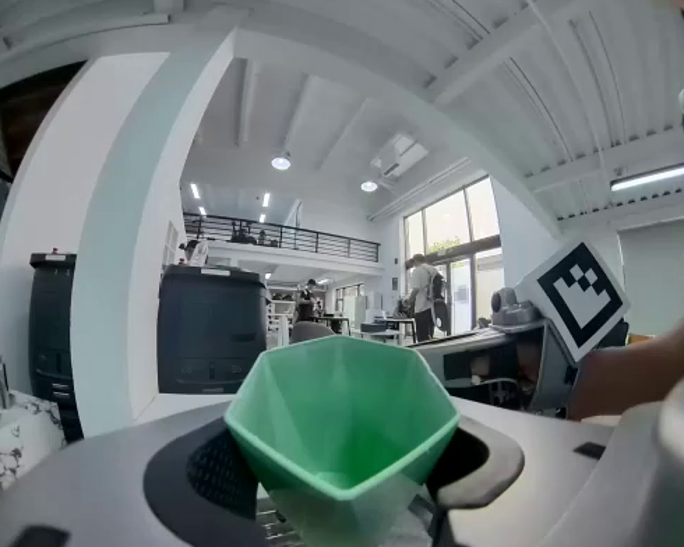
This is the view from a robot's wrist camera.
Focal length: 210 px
The distance from the cup at (342, 413) to the surface at (409, 123) is 599 cm.
For the cup at (342, 413) versus the surface at (433, 183), closer to the camera is the cup at (342, 413).
The distance from the surface at (489, 350) to the surface at (433, 183) is 640 cm.
Measured from the camera, the surface at (409, 123) is 448 cm away.
